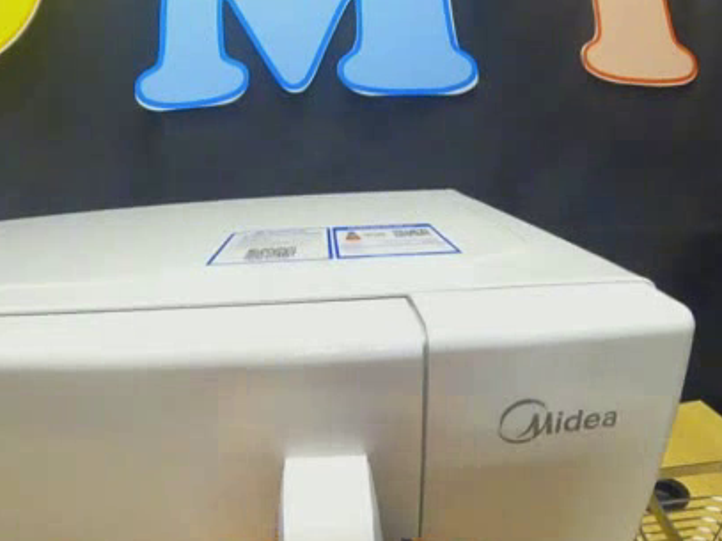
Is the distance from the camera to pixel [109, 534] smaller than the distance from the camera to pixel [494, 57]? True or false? true
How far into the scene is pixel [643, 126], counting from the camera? It's roughly 57.9 cm from the lens.
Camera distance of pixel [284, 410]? 12.4 cm.
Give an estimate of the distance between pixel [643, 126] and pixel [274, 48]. Roughly 40.6 cm.
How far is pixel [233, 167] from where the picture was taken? Pixel [233, 167] sits about 56.7 cm away.
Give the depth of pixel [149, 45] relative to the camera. That's 53.0 cm.
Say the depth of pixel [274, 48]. About 54.5 cm.
